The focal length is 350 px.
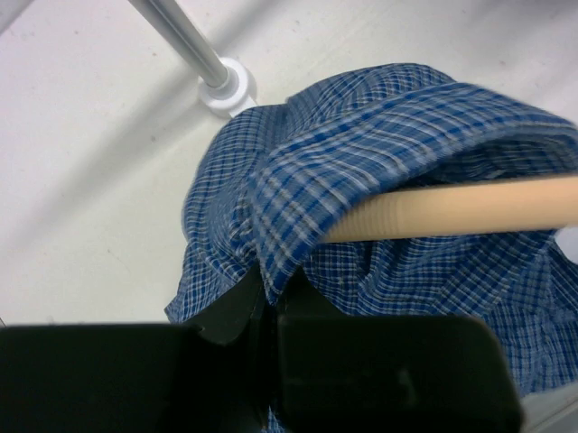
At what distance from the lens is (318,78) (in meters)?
0.377

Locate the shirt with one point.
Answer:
[360,135]

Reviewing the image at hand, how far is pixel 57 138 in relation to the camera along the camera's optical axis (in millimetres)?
433

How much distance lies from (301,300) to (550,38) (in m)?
0.404

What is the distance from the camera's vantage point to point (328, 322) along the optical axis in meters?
0.033

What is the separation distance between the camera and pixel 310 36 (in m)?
0.379

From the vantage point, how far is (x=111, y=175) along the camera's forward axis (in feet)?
1.373

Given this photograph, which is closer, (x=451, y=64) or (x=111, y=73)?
(x=451, y=64)

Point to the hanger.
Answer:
(452,209)

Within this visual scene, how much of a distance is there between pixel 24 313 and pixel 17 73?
30.6 cm

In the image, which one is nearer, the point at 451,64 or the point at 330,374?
the point at 330,374

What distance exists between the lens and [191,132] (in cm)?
40.1

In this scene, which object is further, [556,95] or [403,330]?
[556,95]

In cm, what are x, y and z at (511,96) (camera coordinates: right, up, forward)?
(22.4, 11.8, 34.2)

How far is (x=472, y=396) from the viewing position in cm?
2.8

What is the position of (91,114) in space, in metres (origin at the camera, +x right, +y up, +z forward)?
(-0.237, 0.123, 0.425)

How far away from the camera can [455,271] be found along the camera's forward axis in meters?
0.195

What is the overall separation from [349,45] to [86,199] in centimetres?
35.4

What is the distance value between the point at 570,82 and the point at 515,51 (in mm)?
60
